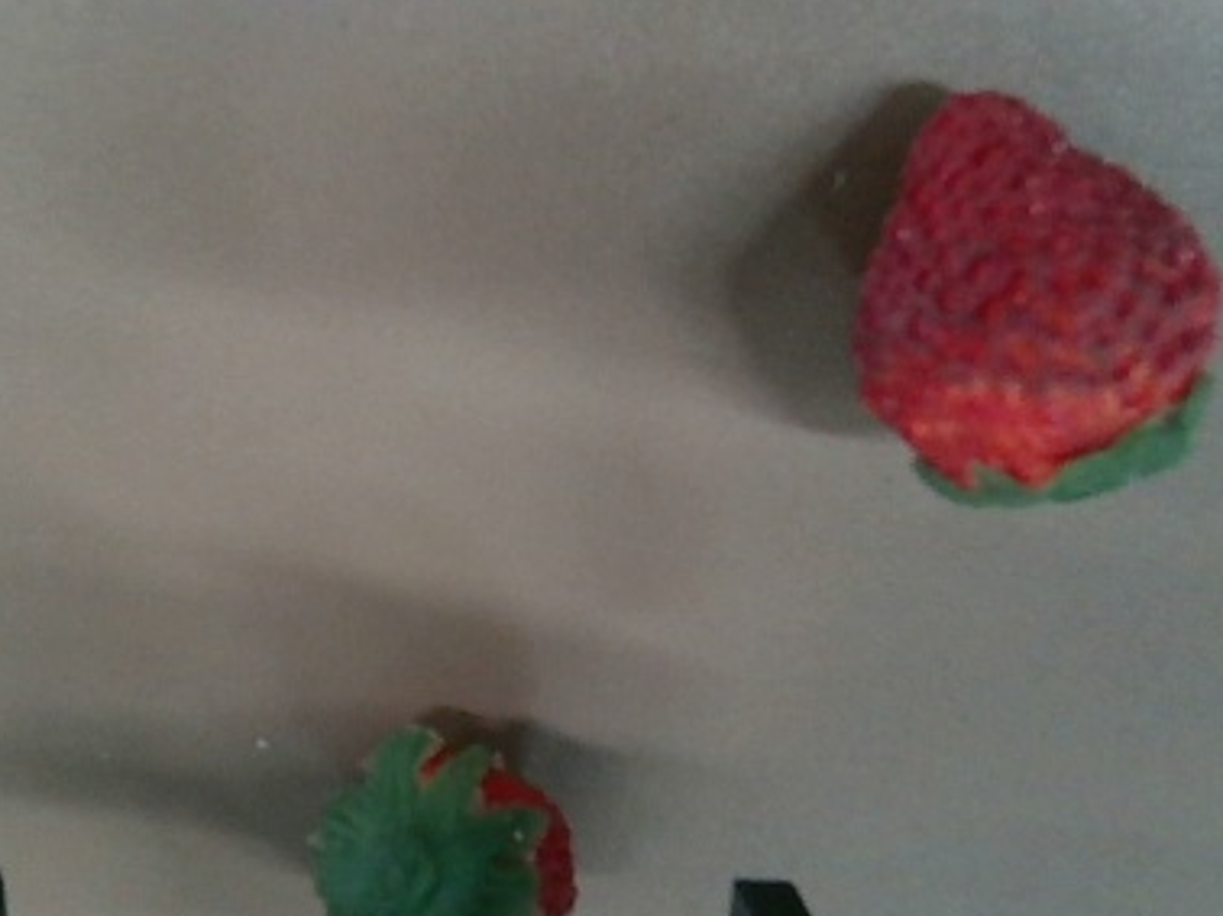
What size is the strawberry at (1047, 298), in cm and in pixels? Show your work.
Physical size: about 3.4 cm
Endpoints: (973, 504), (1098, 160)
Size in pixels = sqrt((1098 - 973)^2 + (504 - 160)^2) = 366 px
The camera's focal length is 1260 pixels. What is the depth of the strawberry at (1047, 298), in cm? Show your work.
Depth = focal length * physical size / size in pixels = 1260 * 3.4 / 366 = 11.7 cm
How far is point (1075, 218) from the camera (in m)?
0.111
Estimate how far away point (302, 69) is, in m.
0.125
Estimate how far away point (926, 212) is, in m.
0.119
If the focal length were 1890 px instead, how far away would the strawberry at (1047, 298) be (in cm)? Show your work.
Depth = focal length * physical size / size in pixels = 1890 * 3.4 / 366 = 17.6 cm
